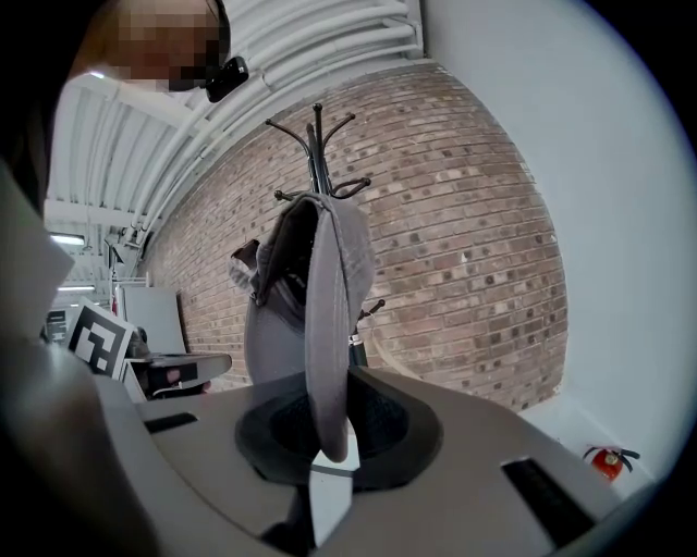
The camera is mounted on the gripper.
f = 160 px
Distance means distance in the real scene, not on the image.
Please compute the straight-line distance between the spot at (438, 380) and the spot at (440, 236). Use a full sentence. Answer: As the crow flies, the spot at (438, 380) to the spot at (440, 236) is 0.609 m.
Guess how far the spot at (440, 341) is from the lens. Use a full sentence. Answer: The camera is separated from the spot at (440, 341) by 0.601 m.
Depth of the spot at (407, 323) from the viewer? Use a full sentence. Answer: The range from the camera to the spot at (407, 323) is 0.641 m.
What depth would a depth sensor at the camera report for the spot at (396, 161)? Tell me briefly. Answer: The depth of the spot at (396, 161) is 0.654 m.
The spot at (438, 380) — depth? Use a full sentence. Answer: As far as I can tell, the spot at (438, 380) is 0.594 m from the camera.
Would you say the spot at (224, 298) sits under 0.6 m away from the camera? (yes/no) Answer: no
